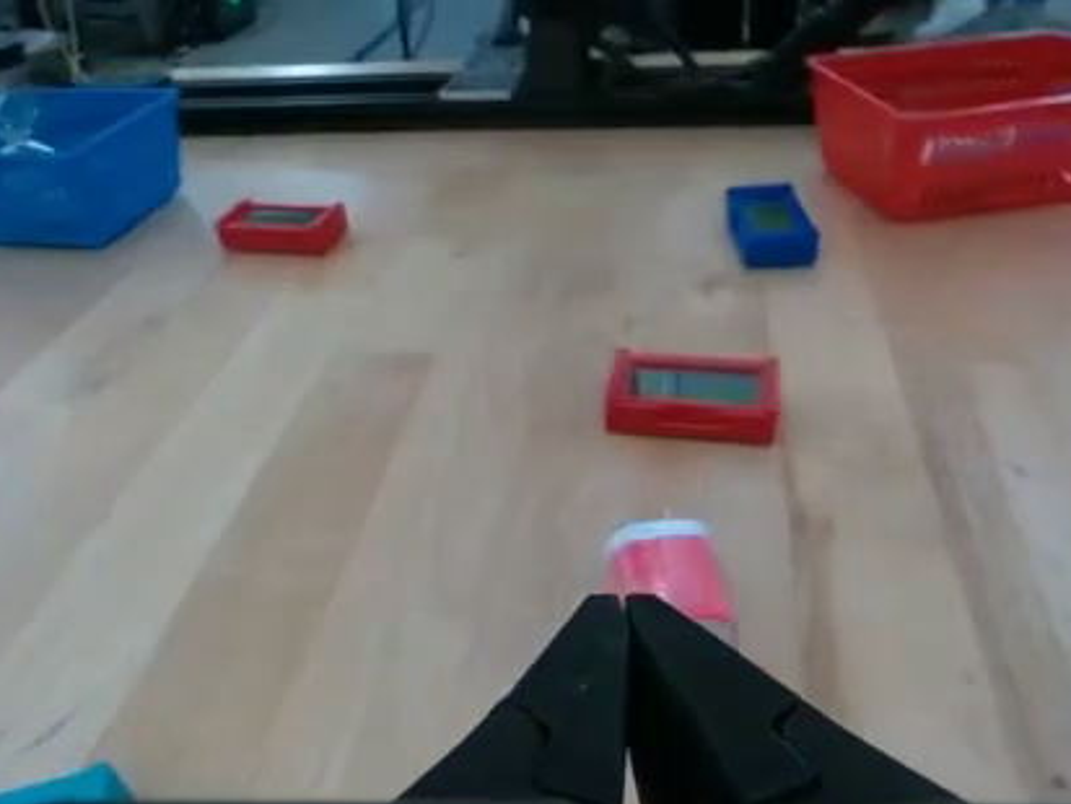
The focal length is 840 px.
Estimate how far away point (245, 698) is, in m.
0.232
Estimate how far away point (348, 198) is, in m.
0.502
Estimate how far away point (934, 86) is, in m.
0.474
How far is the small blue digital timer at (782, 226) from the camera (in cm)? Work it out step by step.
Physical size ≈ 3.8 cm
Opposite edges: (729, 226), (812, 226)
Size in the image = 812 − 729 = 83 px
Depth = focal length × physical size ÷ size in the image = 840 × 3.8 ÷ 83 = 38.5 cm
